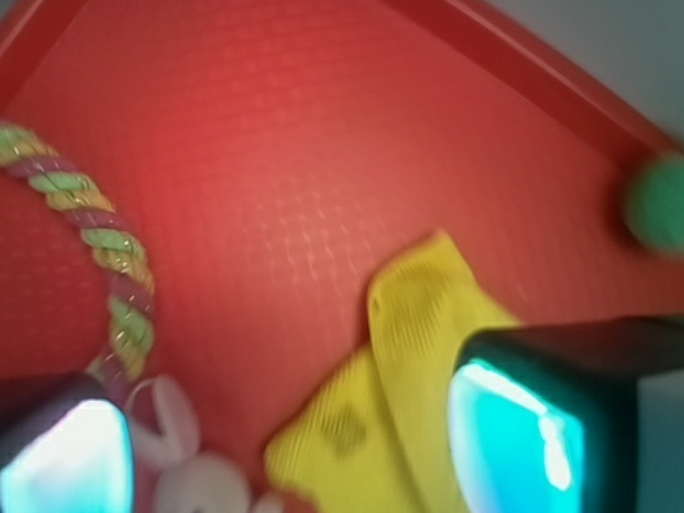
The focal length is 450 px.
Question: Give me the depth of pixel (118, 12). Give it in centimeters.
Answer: 17.5 centimeters

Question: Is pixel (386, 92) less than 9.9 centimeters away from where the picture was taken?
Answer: no

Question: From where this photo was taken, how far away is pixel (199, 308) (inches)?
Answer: 6.9 inches

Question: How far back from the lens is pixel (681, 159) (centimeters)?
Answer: 19.3 centimeters

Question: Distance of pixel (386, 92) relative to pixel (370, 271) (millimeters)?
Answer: 77 millimeters

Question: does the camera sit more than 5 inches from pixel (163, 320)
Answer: yes

